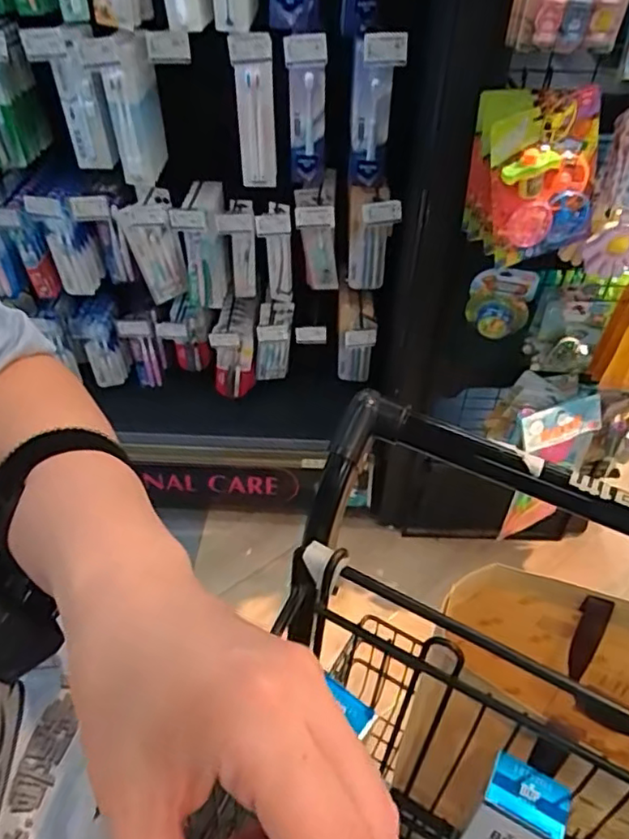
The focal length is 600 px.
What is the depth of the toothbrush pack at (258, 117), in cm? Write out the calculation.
Edges: (252, 63), (259, 188)
True size ≈ 23.3 cm
Size in the image = sqrt((259 - 252)^2 + (188 - 63)^2) = 125 px
Distance = focal length * true size / size in the image = 600 * 23.3 / 125 = 111.8 cm
